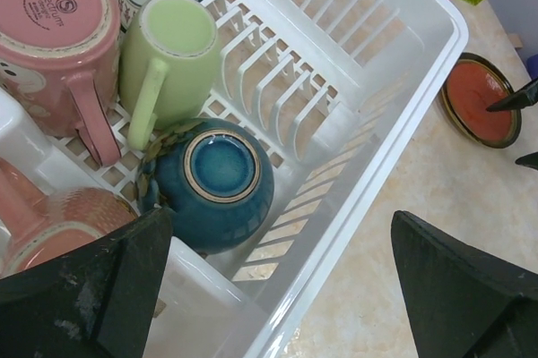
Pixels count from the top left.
**Question:** Of two statements, 'the light green mug is left of the centre' and 'the light green mug is right of the centre', which is true, the second or the first?
**Answer:** the first

**Question:** Swiping the light green mug away from the gripper: right or left, from the camera's view?
**Answer:** left

